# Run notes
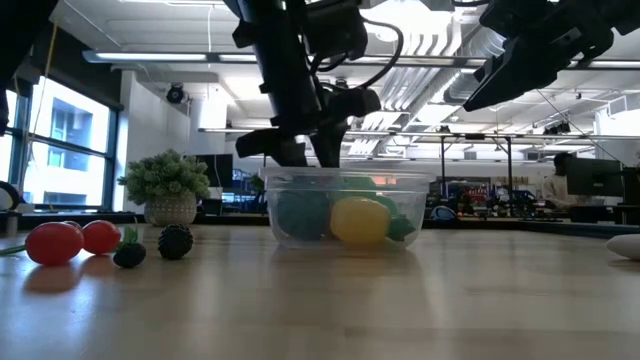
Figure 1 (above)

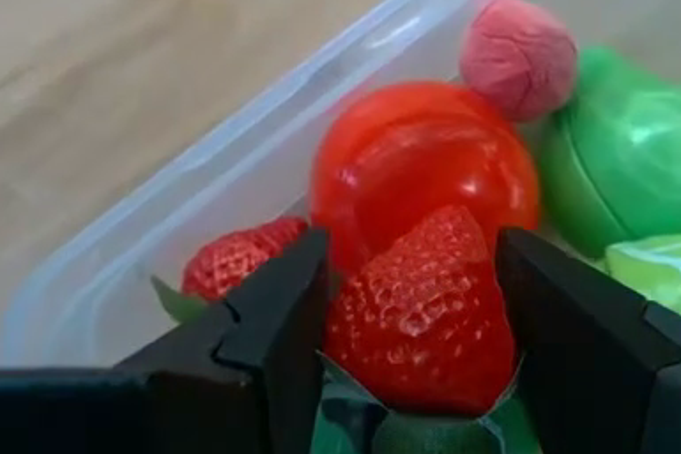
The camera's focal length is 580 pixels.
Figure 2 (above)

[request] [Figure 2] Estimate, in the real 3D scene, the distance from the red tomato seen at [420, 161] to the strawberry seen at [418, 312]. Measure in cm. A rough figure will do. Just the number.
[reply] 4
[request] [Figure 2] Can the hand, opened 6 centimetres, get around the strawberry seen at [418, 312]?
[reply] Yes
